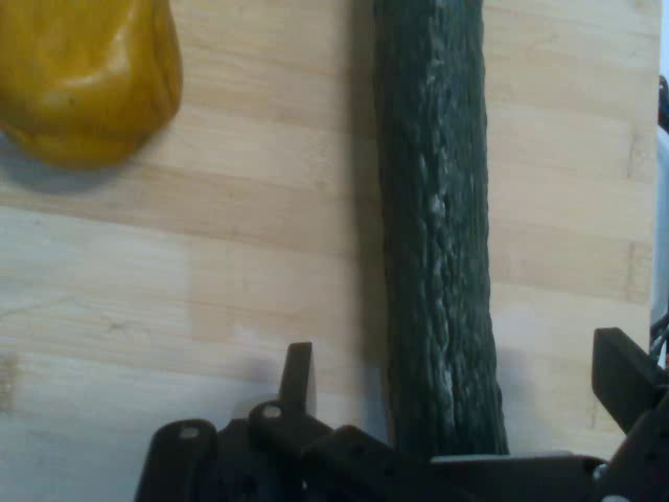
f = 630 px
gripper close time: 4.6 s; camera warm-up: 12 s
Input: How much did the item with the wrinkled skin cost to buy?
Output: The photo can't show what it cost, so I can't tell.
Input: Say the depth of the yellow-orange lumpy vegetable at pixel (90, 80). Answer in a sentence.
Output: The yellow-orange lumpy vegetable at pixel (90, 80) is at a depth of 7.2 in.
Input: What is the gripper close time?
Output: The gripper close time is 4.6 s.
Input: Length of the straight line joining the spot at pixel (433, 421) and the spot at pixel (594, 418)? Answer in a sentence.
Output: As the crow flies, the spot at pixel (433, 421) to the spot at pixel (594, 418) is 3.1 in.
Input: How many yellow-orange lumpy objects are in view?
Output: Just one.
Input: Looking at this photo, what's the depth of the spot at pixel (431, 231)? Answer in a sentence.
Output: The distance from the camera to the spot at pixel (431, 231) comes out to 7.7 in.
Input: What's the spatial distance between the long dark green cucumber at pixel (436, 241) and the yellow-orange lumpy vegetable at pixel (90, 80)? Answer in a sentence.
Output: The distance of the long dark green cucumber at pixel (436, 241) from the yellow-orange lumpy vegetable at pixel (90, 80) is about 4.4 in.
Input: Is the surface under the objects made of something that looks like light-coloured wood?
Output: Yes, the surface looks like pale wood with visible grain.
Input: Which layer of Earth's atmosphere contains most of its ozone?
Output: Most of the ozone is found in the stratosphere.
